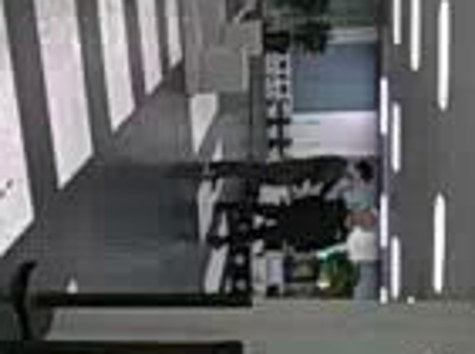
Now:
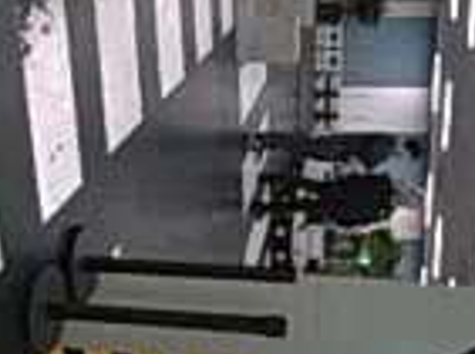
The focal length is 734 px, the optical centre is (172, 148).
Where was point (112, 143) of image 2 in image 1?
[63, 177]
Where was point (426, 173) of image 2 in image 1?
[379, 195]
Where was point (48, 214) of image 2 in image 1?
[0, 251]
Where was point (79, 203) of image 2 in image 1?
[31, 239]
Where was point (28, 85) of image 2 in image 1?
out of view
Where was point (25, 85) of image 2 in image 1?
out of view
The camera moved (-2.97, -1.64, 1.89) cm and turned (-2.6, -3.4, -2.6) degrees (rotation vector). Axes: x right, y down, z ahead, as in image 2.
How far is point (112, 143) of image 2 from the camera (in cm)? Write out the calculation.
Same point in image 1: (63, 177)
Lens distortion: small
Corrected for the turn = (63, 177) rotated by (2.6, 3.4, 2.6) degrees = (107, 140)
Shift in x = 107 - 112 = -5 px, too small to triangulate
Estimated depth ≈ 335.8 cm
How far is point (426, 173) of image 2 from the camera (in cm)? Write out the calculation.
Same point in image 1: (379, 195)
Lens distortion: small
Corrected for the turn = (379, 195) rotated by (2.6, 3.4, 2.6) degrees = (425, 173)
Shift in x = 425 - 426 = -1 px, too small to triangulate
Estimated depth ≈ 1304.5 cm
